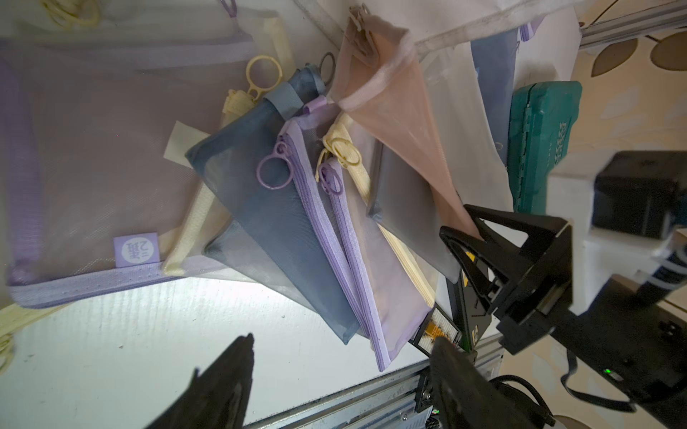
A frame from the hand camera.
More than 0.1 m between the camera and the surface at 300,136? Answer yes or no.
Yes.

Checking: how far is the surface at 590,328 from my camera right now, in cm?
16.5 cm.

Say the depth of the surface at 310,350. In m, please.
0.259 m.

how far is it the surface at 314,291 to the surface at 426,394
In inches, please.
12.5 in.

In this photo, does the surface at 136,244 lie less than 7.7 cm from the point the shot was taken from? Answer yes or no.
No.

